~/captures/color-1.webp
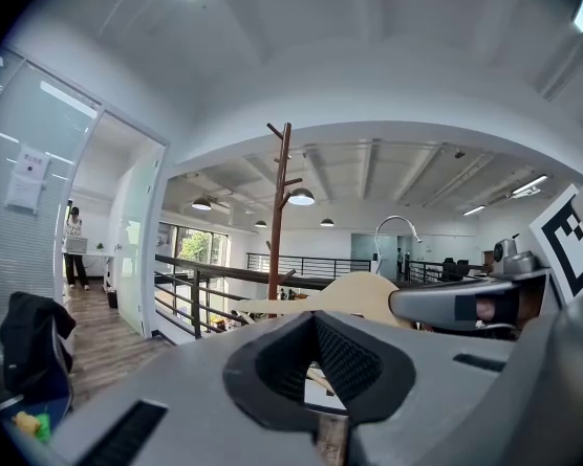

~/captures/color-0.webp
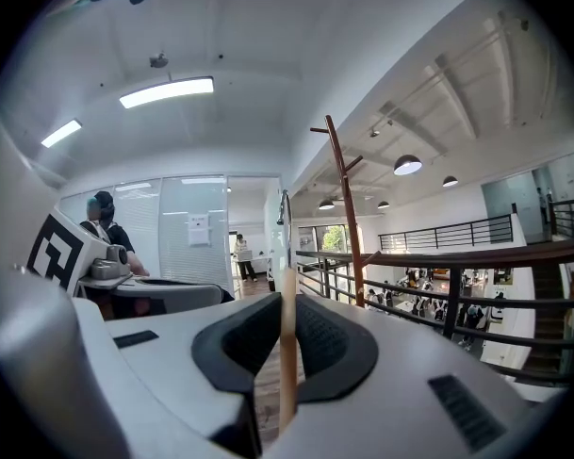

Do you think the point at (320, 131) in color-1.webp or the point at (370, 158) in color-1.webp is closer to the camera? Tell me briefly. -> Closer: the point at (320, 131) in color-1.webp
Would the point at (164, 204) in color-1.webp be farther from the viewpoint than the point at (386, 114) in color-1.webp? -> yes
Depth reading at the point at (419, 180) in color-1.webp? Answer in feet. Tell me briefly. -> Its depth is about 12.9 ft.
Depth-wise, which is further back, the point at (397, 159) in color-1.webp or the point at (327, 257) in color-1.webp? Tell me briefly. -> Looks like the point at (327, 257) in color-1.webp.
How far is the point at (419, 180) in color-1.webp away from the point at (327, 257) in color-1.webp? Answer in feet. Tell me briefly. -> Best guess: 14.5 ft.
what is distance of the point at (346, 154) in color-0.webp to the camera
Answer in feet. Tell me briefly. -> 11.8 ft from the camera.
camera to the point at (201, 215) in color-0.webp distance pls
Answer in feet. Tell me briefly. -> 6.8 ft or so.
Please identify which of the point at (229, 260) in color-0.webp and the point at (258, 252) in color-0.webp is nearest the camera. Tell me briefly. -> The nearer one is the point at (229, 260) in color-0.webp.
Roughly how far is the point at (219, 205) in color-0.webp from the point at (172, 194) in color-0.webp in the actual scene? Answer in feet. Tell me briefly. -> That's roughly 2.7 ft.
